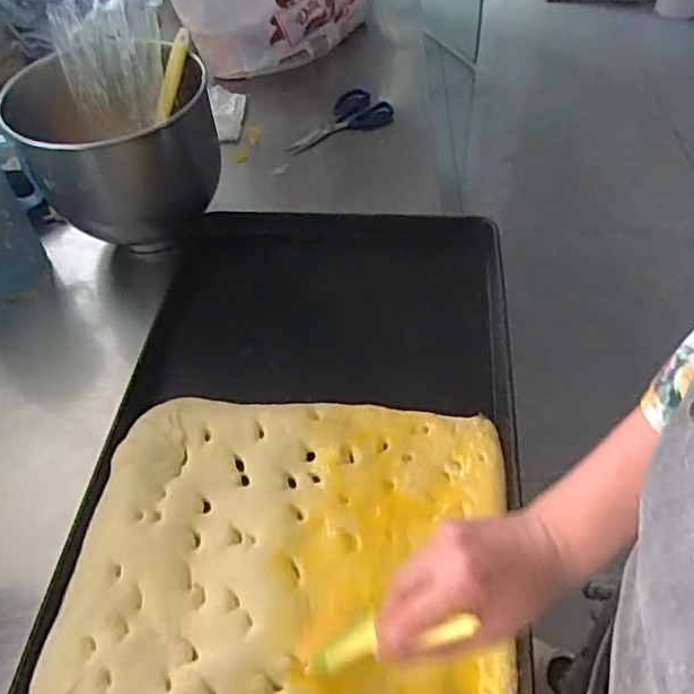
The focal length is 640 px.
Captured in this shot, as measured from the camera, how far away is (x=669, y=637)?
240 mm

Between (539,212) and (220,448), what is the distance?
1.92 m

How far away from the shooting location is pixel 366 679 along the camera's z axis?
519 mm

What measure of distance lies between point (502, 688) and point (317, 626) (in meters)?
0.15

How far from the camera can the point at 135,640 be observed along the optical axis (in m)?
0.55

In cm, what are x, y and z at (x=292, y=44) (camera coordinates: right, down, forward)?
(-9.4, -53.3, 109.7)

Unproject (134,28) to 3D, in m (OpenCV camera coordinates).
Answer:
(-0.251, -0.378, 0.747)

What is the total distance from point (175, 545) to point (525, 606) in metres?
0.33

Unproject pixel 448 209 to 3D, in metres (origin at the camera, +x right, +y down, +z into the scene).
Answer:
(0.376, -0.509, 2.309)

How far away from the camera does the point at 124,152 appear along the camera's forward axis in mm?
678

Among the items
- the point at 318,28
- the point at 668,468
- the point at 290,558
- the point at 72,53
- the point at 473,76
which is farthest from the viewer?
the point at 473,76

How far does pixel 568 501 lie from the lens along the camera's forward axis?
419 mm

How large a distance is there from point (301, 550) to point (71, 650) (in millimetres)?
193

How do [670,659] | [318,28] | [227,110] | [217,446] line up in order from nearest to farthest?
[670,659]
[217,446]
[227,110]
[318,28]

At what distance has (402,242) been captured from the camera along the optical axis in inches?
33.35

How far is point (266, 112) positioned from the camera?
3.475 ft

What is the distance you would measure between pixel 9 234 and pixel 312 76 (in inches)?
24.76

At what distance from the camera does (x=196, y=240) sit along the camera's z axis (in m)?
0.86

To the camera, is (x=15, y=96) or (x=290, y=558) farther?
(x=15, y=96)

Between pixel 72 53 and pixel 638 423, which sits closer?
pixel 638 423

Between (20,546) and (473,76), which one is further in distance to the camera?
(473,76)

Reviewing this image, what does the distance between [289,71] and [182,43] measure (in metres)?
0.39

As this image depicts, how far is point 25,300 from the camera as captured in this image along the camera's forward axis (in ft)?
2.71
